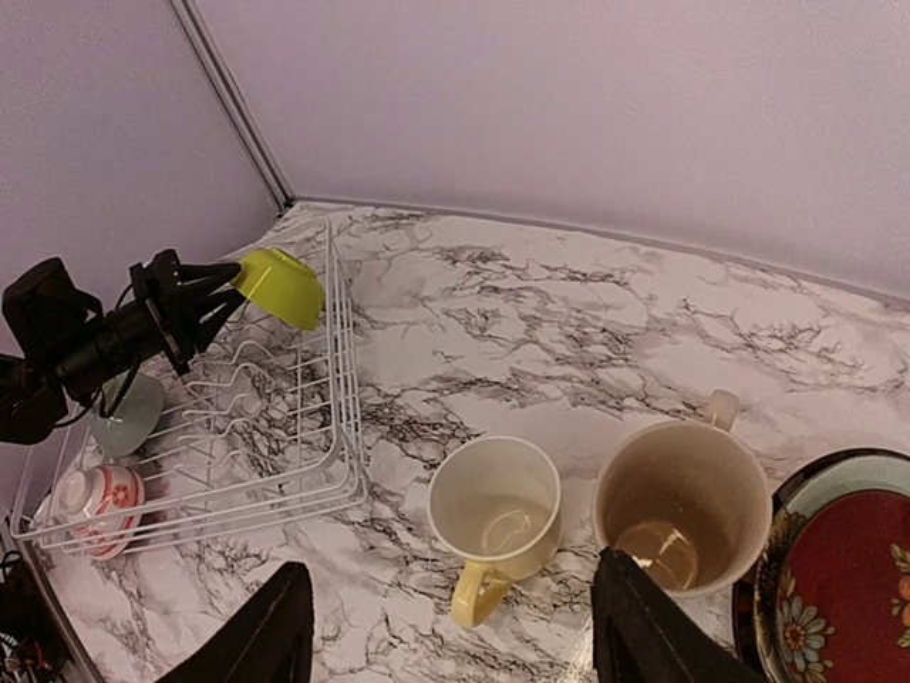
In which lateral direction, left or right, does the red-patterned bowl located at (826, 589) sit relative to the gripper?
right
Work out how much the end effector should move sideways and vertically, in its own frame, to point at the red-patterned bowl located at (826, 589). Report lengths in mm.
right by 245 mm and down by 152 mm
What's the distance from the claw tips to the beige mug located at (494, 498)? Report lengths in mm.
approx. 254 mm
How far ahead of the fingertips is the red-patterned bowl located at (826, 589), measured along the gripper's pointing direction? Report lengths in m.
approx. 0.062 m
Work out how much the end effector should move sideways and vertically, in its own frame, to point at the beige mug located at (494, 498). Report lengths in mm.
right by 36 mm and down by 163 mm
